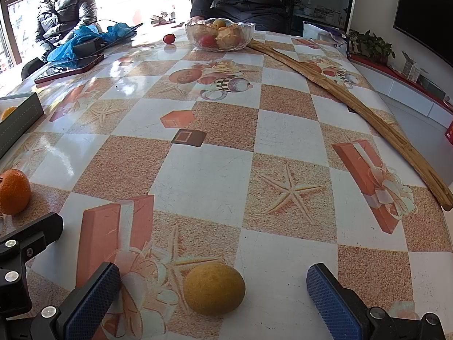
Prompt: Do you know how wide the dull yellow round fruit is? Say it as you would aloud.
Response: Three centimetres.

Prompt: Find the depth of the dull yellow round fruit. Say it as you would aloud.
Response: Nine centimetres.

